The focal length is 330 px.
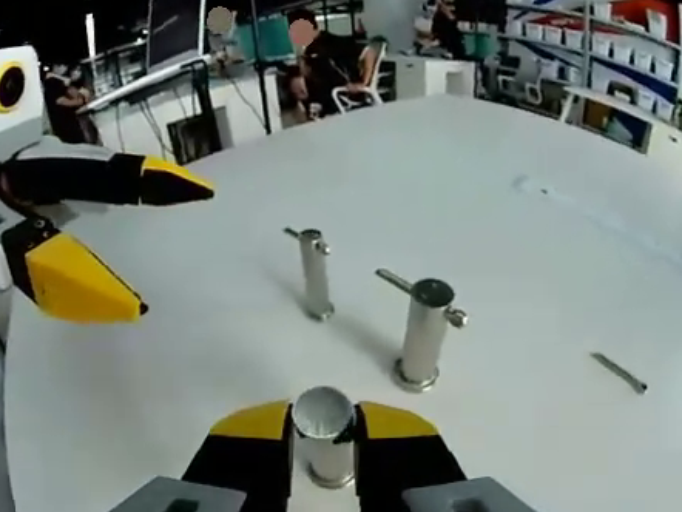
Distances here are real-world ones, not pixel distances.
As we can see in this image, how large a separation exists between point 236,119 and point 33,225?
6.846ft

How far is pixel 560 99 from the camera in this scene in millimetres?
3511

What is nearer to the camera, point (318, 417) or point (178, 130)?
point (318, 417)

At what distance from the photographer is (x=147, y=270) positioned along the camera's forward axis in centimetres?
26.2

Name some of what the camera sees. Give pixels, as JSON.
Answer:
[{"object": "loose cotter pin", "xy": [622, 373]}]

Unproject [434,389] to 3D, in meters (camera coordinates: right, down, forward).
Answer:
(0.053, 0.072, 0.164)

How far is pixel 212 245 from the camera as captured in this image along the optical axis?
0.945 feet

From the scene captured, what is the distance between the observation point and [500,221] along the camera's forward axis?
30.0cm

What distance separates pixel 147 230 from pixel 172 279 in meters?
0.12

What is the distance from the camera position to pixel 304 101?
7.033ft

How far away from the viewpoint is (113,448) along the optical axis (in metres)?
0.13

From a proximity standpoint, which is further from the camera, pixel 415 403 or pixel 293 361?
pixel 293 361

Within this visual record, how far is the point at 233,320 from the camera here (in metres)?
0.21

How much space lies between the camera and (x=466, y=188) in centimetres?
35.8

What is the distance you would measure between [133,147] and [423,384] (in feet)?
6.45

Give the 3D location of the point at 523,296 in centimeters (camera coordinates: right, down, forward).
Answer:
(13.7, 3.0, 21.5)

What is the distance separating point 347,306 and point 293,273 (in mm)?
55
